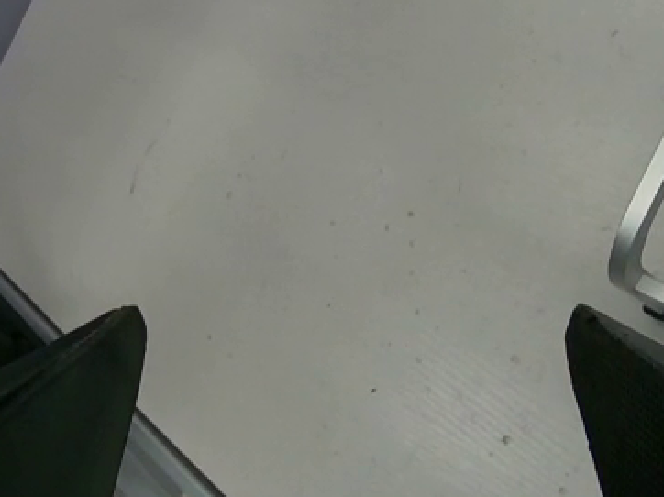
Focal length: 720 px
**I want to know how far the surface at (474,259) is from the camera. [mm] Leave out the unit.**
355

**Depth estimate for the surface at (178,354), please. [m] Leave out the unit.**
0.458

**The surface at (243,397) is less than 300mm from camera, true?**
No.

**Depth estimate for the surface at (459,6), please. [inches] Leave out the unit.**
15.4

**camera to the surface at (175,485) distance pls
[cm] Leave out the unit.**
43.1

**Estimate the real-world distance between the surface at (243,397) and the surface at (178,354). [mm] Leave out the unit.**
61

